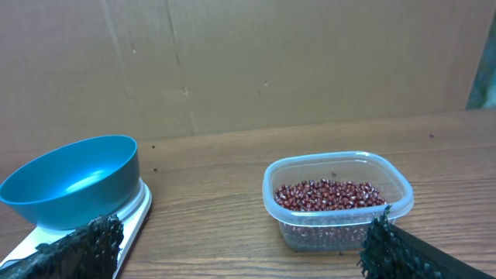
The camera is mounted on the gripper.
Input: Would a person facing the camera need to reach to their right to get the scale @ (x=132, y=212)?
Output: yes
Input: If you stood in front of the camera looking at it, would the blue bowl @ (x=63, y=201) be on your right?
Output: yes
